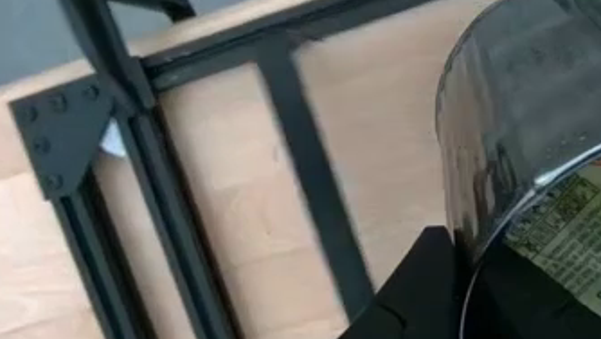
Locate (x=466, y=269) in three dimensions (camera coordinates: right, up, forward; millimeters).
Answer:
(25, -15, 87)

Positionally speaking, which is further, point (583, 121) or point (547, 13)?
point (547, 13)

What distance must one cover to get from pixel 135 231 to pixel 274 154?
0.316 ft

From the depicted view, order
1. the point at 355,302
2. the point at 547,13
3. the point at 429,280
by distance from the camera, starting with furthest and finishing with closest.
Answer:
the point at 355,302 → the point at 547,13 → the point at 429,280

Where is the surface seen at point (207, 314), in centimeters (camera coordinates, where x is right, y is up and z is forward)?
(-5.2, -8.5, 35.7)

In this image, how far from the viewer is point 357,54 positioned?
18.7 cm

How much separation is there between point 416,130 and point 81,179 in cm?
23.3

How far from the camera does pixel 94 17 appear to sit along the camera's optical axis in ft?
1.05

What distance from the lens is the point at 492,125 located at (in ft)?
0.33

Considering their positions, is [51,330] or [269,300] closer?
[269,300]

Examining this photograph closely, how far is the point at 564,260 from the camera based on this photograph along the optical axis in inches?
4.21

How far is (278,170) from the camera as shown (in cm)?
35.2

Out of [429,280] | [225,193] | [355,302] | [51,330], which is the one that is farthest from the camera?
[51,330]

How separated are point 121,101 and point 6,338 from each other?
18.8 cm

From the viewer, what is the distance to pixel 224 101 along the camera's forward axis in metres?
0.35

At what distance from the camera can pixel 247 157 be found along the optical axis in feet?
1.17

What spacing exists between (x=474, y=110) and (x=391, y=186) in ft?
0.27

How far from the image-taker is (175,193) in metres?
0.35

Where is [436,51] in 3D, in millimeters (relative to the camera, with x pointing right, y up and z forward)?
(44, 38, 181)

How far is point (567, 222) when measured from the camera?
10.7 centimetres

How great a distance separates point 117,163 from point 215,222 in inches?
2.58

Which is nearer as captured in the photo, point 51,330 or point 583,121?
point 583,121

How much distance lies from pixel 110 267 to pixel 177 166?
0.07 metres
